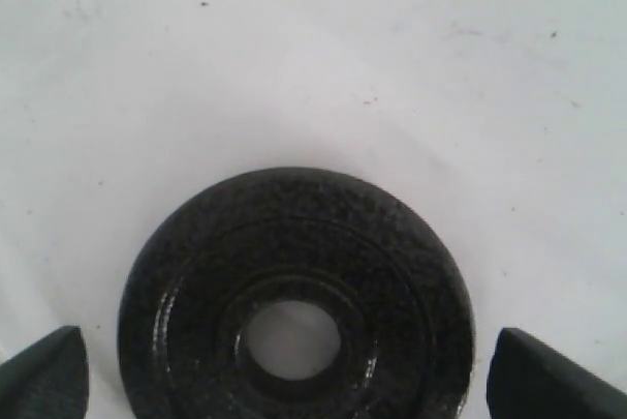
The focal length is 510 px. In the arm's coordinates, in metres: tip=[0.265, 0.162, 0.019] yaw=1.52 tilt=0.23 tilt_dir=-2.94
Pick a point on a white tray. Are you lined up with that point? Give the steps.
White tray: at (277, 84)
Going straight down, the gripper lands at: (295, 329)
Error right in the image ≈ -0.006 m
Error up in the image ≈ 0.067 m
Image right, in the arm's axes = (cos(yaw), sin(yaw)) = (cos(1.52), sin(1.52)) = (0.051, 0.999)
Image up, in the arm's axes = (-sin(yaw), cos(yaw)) = (-0.999, 0.051)
Move = error right × image right + error up × image up = -0.006 × (0.051, 0.999) + 0.067 × (-0.999, 0.051) = (-0.067, -0.003) m
New position = tip + move = (0.265, 0.162) + (-0.067, -0.003) = (0.198, 0.159) m
Distance to move = √((-0.067)² + (-0.003)²) = 0.067 m
Lined up (within 0.02 m)? 0.067 ≥ 0.02, so no
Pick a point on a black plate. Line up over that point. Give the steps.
Black plate: at (400, 300)
Going straight down, the gripper lands at: (295, 329)
Error right in the image ≈ 0.026 m
Error up in the image ≈ 0.012 m
Image right, in the arm's axes = (cos(yaw), sin(yaw)) = (cos(1.52), sin(1.52)) = (0.051, 0.999)
Image up, in the arm's axes = (-sin(yaw), cos(yaw)) = (-0.999, 0.051)
Move = error right × image right + error up × image up = 0.026 × (0.051, 0.999) + 0.012 × (-0.999, 0.051) = (-0.011, 0.027) m
New position = tip + move = (0.265, 0.162) + (-0.011, 0.027) = (0.254, 0.189) m
Distance to move = √((-0.011)² + 0.027²) = 0.029 m
Lined up before the move (within 0.02 m)? 0.029 ≥ 0.02, so no
